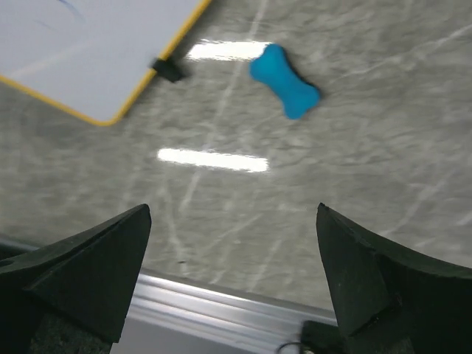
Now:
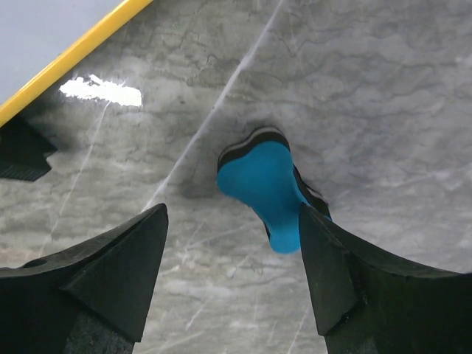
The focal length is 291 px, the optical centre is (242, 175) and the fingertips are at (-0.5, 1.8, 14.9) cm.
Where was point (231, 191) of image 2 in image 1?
[256, 74]
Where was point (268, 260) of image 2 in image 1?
[294, 142]
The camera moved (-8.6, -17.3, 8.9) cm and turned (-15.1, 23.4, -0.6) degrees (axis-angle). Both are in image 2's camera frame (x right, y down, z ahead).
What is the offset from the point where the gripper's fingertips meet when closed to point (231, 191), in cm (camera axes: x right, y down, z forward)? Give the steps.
Same point in image 1: (256, 74)
Lens distortion: small
With the camera's turn undone = (256, 74) rotated by (15.1, -23.4, 0.6) degrees = (126, -36)
Disparity in y = -36 − 191 = -227 px
Pixels from centre = -36 − 175 = -211 px
Depth = (focal length × move down − pixels from centre × move ahead) ÷ disparity = (291 × (-17.3) − (-211) × 8.9) ÷ (-227) = (-5034.3 − (-1877.9)) ÷ (-227) = -3156.4 ÷ (-227) = 13.9 cm
Right of the camera = (x − centre x) × depth ÷ focal length = (231 − 242) × 13.9 ÷ 291 = -0.5 cm
Down from the camera = (y − centre y) × depth ÷ focal length = (191 − 175) × 13.9 ÷ 291 = 0.8 cm
Offset = (right, down, depth) − fingertips = (-0.5, 0.8, 13.9) − (-0.5, 1.8, 14.9) = (0.0, -1.0, -1.0) cm
If I closed now, would that point be between the fingertips? maybe
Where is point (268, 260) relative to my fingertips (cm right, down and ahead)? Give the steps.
Same point in image 1: (294, 142)
Lens distortion: small
With the camera's turn undone = (294, 142) rotated by (15.1, -23.4, 0.6) degrees = (173, 58)
Disparity in y = 58 − 260 = -202 px
Pixels from centre = 58 − 175 = -117 px
Depth = (focal length × move down − pixels from centre × move ahead) ÷ disparity = (291 × (-17.3) − (-117) × 8.9) ÷ (-202) = (-5034.3 − (-1041.3)) ÷ (-202) = -3993 ÷ (-202) = 19.8 cm
Right of the camera = (x − centre x) × depth ÷ focal length = (268 − 242) × 19.8 ÷ 291 = 1.8 cm
Down from the camera = (y − centre y) × depth ÷ focal length = (260 − 175) × 19.8 ÷ 291 = 5.8 cm
Offset = (right, down, depth) − fingertips = (1.8, 5.8, 19.8) − (-0.5, 1.8, 14.9) = (2.3, 4.0, 4.9) cm
If I closed now, would that point be between the fingertips? no
